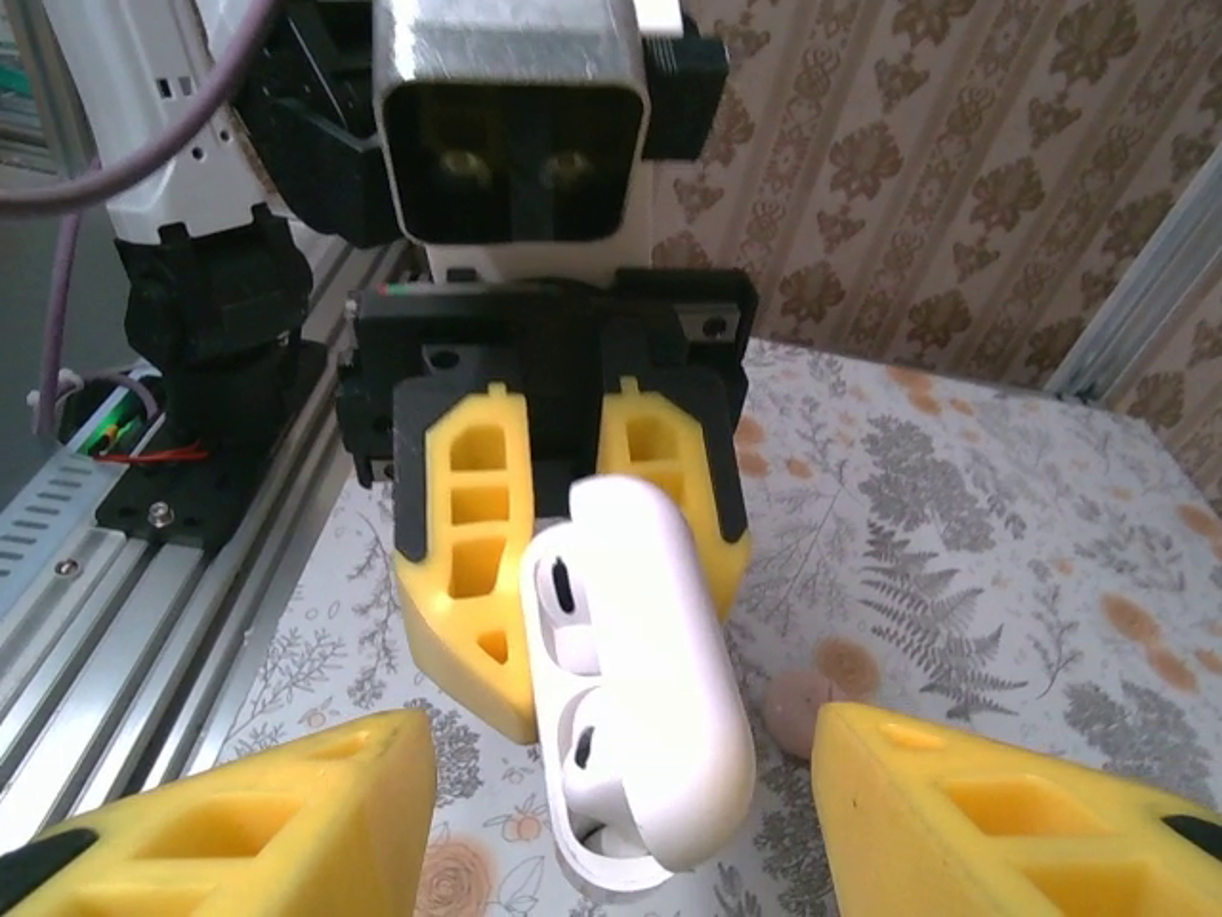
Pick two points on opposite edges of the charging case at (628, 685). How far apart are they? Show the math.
Real span ≈ 3.1 cm
Endpoints: (535, 697), (732, 672)
Span in the image = √((732 - 535)² + (697 - 672)²) = 199 px
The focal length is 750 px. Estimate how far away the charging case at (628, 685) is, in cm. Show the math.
Distance = focal length · real span / span in the image = 750 · 3.1 / 199 = 11.7 cm
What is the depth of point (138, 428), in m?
0.48
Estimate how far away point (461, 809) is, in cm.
34.0
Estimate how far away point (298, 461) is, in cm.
48.5
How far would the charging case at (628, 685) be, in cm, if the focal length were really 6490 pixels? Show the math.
Distance = focal length · real span / span in the image = 6490 · 3.1 / 199 = 101.1 cm
